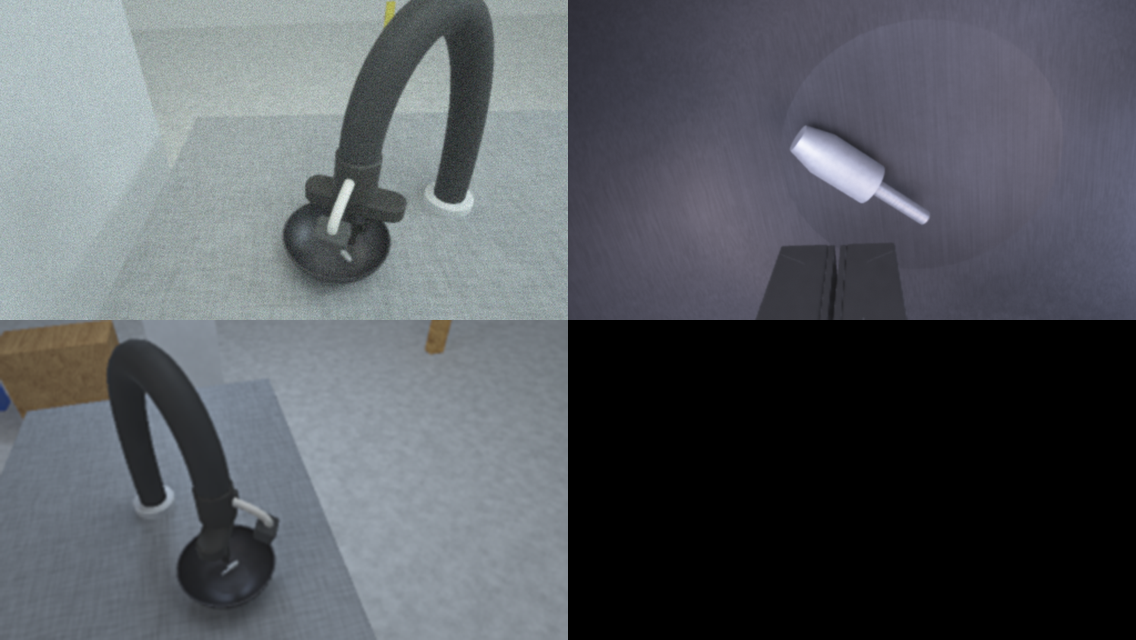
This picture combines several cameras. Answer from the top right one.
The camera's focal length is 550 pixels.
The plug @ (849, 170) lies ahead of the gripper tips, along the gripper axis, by 23 millimetres.
